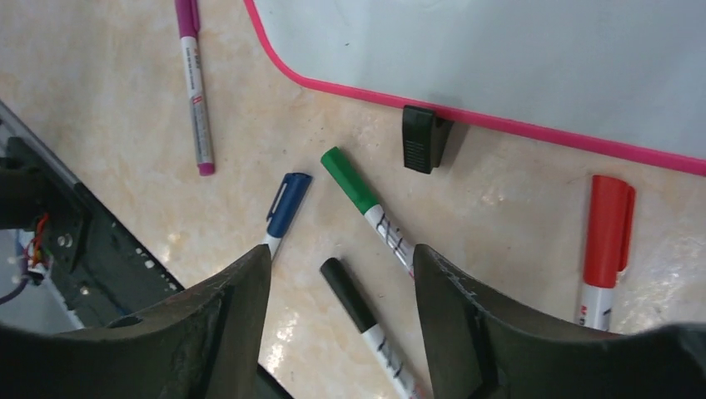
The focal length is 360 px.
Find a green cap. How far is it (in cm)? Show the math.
Pixel: (334, 161)
Edges: (327, 152), (371, 207)
Size in pixels = √((371 - 327)² + (207 - 152)²) = 70 px
Real size ≈ 3.8 cm
Distance from the camera = focal length · real size / size in pixels = 360 · 3.8 / 70 = 19.5 cm
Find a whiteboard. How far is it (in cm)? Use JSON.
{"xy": [577, 74], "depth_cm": 10.9}
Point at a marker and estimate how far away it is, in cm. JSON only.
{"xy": [400, 377], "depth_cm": 17.8}
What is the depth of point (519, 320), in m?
0.073
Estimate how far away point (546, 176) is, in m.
0.150
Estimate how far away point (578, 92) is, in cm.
11.3
